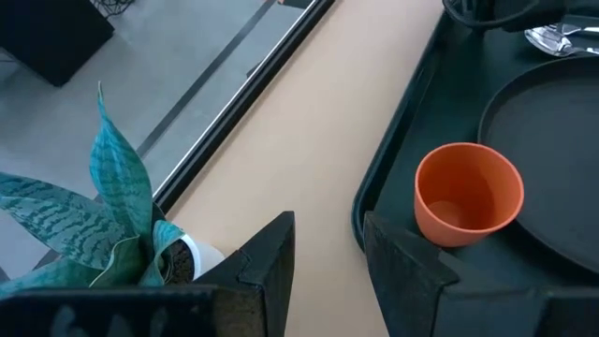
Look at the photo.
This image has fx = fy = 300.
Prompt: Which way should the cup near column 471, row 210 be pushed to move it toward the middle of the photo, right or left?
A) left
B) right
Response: A

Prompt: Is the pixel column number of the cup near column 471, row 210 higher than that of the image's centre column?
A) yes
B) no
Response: A

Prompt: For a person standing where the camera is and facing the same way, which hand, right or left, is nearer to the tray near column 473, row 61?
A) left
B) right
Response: B

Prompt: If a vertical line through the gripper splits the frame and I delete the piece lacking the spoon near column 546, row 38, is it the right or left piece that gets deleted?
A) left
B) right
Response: A

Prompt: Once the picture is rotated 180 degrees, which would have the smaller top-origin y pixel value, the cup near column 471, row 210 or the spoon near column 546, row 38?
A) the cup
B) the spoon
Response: A

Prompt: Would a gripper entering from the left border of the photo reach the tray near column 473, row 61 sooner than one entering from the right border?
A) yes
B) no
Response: B

